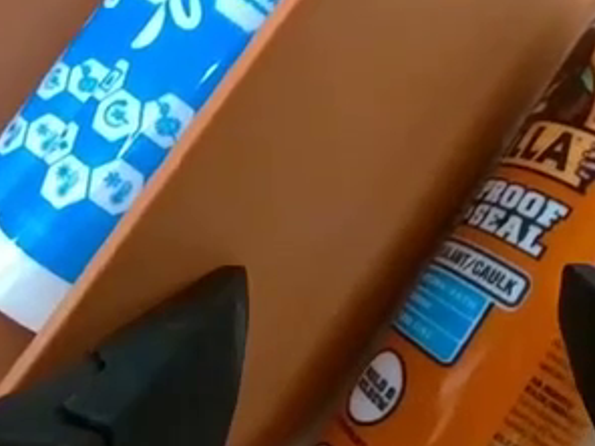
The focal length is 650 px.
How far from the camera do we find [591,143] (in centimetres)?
13.8

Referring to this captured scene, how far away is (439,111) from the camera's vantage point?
0.500 ft

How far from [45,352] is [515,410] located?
0.091 m

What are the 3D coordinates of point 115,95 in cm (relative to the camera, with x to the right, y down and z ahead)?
(-5.7, -4.1, 20.9)

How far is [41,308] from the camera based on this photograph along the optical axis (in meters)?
0.204

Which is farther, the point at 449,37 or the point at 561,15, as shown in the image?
the point at 561,15

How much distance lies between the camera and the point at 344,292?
16.4cm

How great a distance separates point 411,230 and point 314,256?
0.040 m

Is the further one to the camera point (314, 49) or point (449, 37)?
point (449, 37)

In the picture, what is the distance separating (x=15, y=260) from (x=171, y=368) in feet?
0.482

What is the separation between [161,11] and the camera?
21.4 cm

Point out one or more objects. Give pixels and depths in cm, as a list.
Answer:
- loose orange-and-white sealant tube (563, 219): 13.6 cm

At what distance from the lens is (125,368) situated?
0.072 metres

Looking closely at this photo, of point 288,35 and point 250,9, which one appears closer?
point 288,35

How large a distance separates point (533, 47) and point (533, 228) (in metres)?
0.063

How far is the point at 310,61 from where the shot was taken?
112 mm

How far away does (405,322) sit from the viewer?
0.153 meters

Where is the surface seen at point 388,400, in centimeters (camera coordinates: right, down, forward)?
(2.0, 3.9, 14.5)
